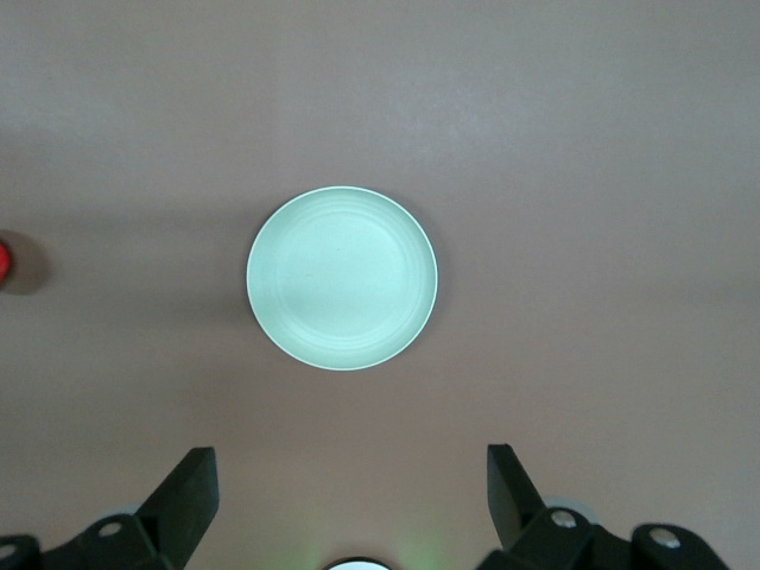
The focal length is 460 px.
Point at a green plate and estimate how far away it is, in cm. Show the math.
Location: (344, 272)
Edges: (247, 278), (436, 278)
Span in the image = 436 - 247 = 189 px
True span ≈ 22.4 cm
Depth = focal length × true span / span in the image = 460 × 22.4 / 189 = 54.5 cm
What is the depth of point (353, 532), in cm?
67.4
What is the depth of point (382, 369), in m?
0.603
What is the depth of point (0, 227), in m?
0.533
